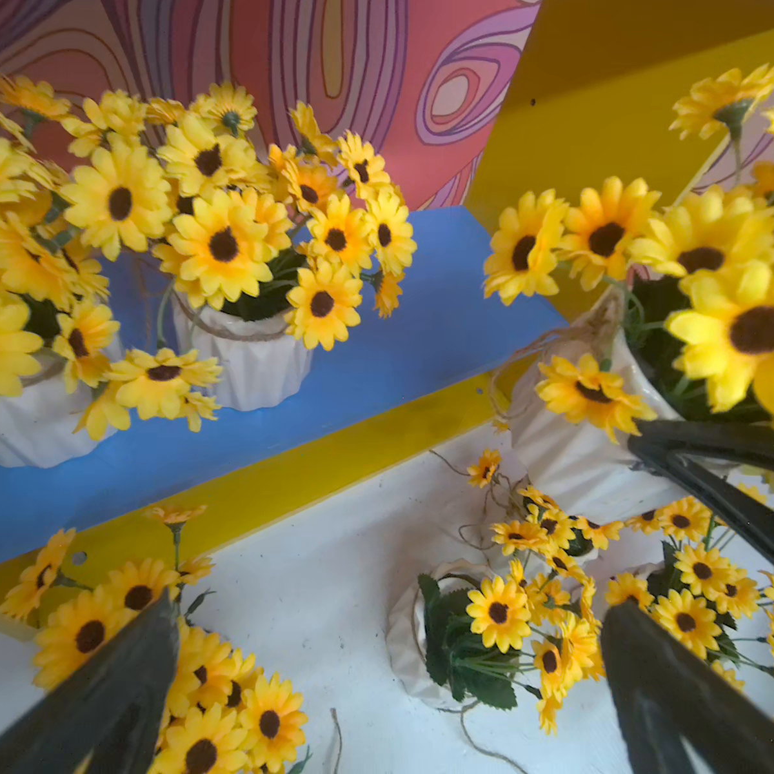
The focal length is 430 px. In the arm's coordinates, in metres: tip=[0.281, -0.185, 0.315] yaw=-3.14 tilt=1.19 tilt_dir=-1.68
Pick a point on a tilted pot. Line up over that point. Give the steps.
Tilted pot: pixel (576, 455)
Going straight down, the gripper lands at: (300, 711)
Error right in the picture: about 0.102 m
Error up in the picture: about 0.081 m
Picture right, in the arm's axes = (cos(yaw), sin(yaw)) = (cos(-3.14), sin(-3.14)) = (-1.000, -0.002)
Picture up, in the arm's axes = (-sin(yaw), cos(yaw)) = (0.002, -1.000)
Move = error right * picture right + error up * picture up = 0.102 * (-1.000, -0.002) + 0.081 * (0.002, -1.000) = (-0.102, -0.081) m
New position = tip + move = (0.281, -0.185) + (-0.102, -0.081) = (0.179, -0.266) m
Distance to move = sqrt((-0.102)^2 + (-0.081)^2) = 0.130 m
Lined up to begin with (within 0.02 m)? 0.130 >= 0.02, so no
